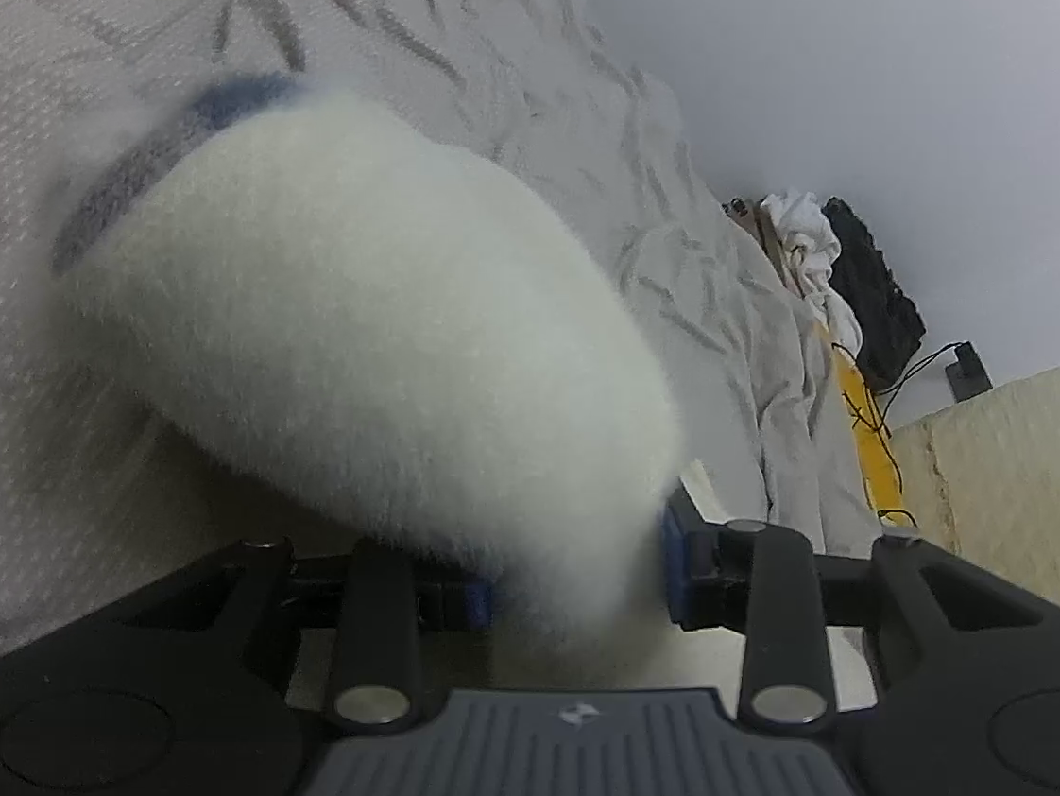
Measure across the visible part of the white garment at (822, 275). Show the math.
True span ≈ 37.0 cm
Endpoints: (786, 192), (857, 353)
Apparent span = √((857 − 786)² + (353 − 192)²) = 176 px
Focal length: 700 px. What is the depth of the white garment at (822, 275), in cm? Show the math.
Depth = focal length × true span ÷ apparent span = 700 × 37.0 ÷ 176 = 147.2 cm
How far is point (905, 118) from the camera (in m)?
1.334
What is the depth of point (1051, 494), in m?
0.986
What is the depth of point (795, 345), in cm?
91.6
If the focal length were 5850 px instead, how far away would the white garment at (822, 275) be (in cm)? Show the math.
Depth = focal length × true span ÷ apparent span = 5850 × 37.0 ÷ 176 = 1229.8 cm
